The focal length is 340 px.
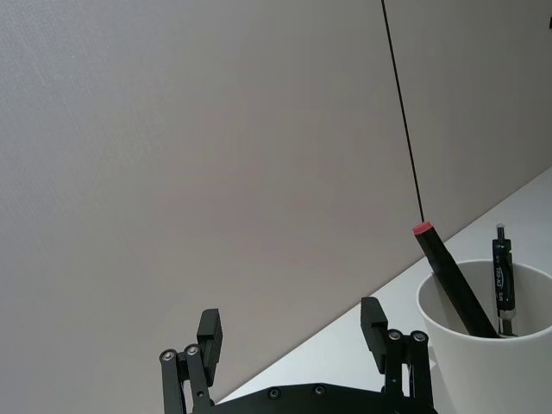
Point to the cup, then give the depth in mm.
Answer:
(492,344), 197 mm

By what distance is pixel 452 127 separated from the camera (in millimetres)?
503

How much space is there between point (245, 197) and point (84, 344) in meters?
0.194

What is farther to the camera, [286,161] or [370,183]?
[370,183]

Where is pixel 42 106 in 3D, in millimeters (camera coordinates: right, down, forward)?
(-180, -73, 257)

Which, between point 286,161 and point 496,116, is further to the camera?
point 496,116

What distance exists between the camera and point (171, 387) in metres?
0.146

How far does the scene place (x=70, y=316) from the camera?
0.928ft

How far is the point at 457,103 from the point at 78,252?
523mm

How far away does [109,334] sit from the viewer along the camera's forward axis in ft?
0.984

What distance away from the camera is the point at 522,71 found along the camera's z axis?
1.895ft

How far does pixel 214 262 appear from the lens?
0.342 m

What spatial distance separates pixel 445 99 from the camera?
488 mm

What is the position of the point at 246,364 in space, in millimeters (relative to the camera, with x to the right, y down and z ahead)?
(-34, 179, 373)

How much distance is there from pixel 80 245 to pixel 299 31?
0.298 metres

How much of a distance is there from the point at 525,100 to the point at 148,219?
2.146 feet

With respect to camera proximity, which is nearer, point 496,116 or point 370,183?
point 370,183

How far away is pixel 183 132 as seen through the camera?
312mm
